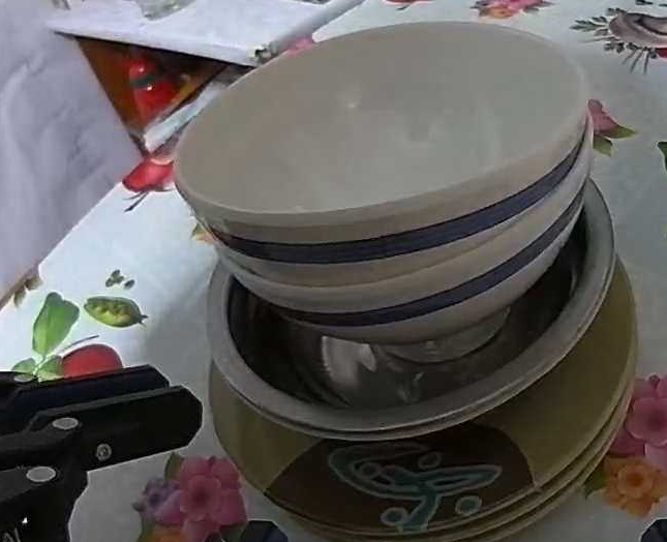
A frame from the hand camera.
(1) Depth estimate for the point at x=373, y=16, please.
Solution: About 473 mm
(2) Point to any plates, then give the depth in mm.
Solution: x=440, y=488, 168 mm
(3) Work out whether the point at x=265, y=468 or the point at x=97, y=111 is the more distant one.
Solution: The point at x=97, y=111
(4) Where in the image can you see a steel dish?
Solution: x=564, y=342
